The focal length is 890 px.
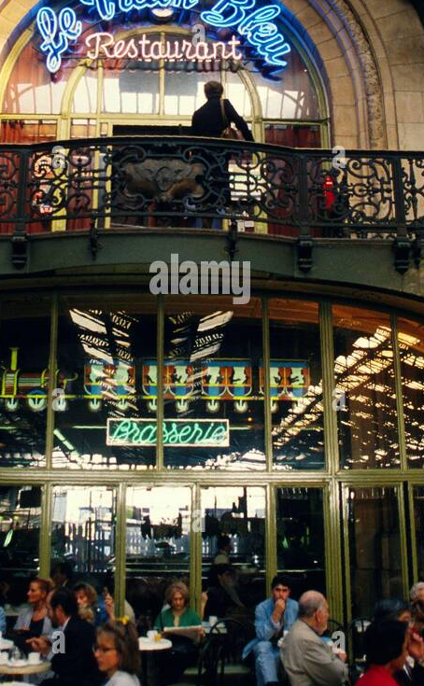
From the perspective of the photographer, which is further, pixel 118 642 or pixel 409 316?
pixel 409 316

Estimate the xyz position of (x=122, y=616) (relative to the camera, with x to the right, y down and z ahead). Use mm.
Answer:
(-1002, 3066, 10052)

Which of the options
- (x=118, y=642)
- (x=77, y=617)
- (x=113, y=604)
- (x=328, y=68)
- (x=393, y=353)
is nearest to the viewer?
(x=118, y=642)

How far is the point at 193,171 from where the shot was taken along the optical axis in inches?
423

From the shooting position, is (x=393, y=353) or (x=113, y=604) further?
(x=393, y=353)

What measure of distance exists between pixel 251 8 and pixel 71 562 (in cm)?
935

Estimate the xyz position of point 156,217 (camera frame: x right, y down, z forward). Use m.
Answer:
(-0.69, -1.56, 10.97)

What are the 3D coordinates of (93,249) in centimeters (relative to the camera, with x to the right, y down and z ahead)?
(-140, -111, 1047)

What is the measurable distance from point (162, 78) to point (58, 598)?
9.45 meters

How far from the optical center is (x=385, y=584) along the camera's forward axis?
1146 centimetres

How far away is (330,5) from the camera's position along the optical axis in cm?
1432

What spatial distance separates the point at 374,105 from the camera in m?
13.8

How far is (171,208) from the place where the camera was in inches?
421

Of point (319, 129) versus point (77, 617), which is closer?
point (77, 617)

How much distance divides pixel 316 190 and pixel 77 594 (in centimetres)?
567

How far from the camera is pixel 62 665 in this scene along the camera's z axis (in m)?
7.15

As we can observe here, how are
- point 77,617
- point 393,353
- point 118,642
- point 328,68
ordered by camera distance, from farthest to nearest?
point 328,68 > point 393,353 > point 77,617 > point 118,642

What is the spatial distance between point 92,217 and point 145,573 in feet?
14.8

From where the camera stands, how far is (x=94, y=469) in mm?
11458

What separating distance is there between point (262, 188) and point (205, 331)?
215cm

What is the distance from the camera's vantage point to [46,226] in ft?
44.7

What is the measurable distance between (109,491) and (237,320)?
2.84m

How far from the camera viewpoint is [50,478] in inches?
446
